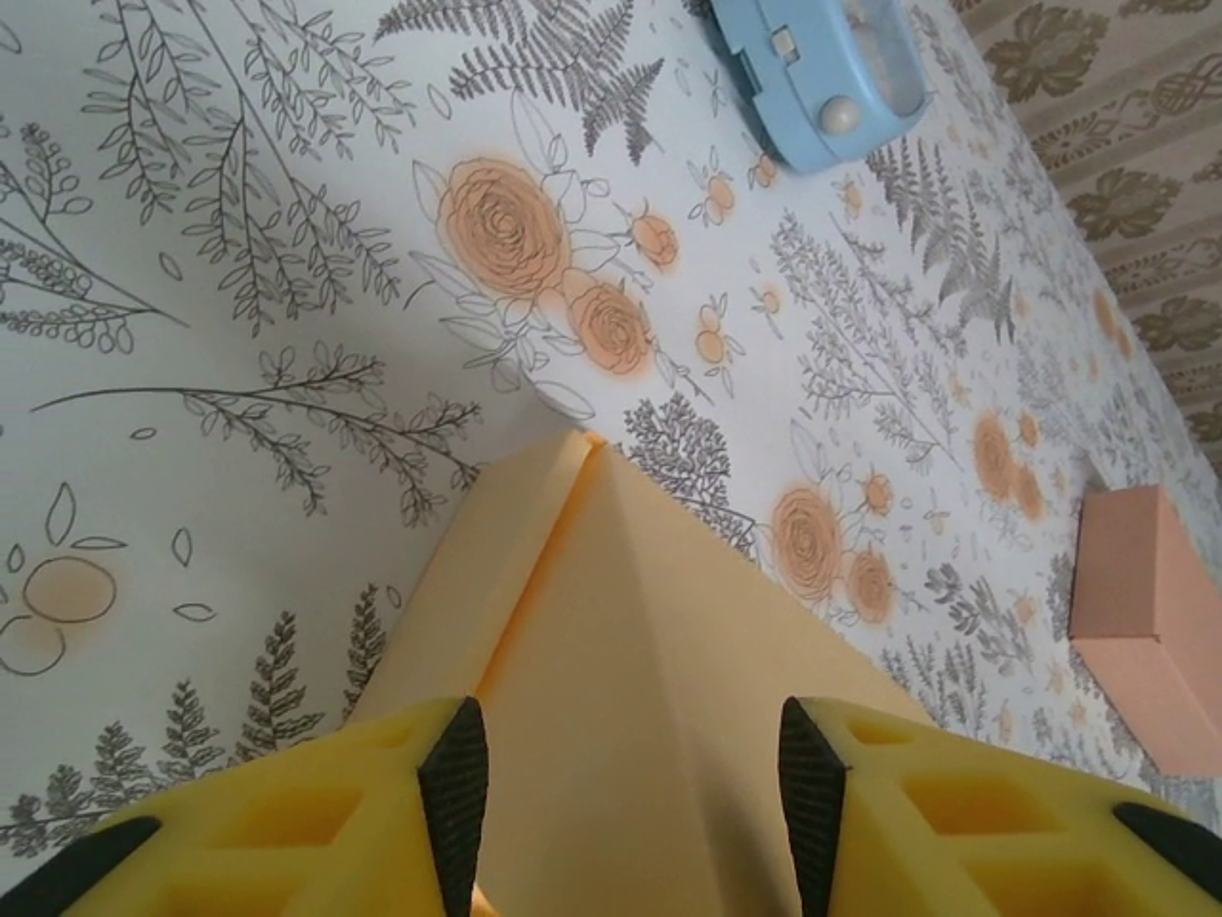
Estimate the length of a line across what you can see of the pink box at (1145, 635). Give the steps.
True size ≈ 15.8 cm
Opposite edges: (1145, 488), (1145, 749)
Size in the image = 749 − 488 = 261 px
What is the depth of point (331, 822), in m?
0.071
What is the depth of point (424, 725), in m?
0.081
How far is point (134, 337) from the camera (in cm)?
13.9
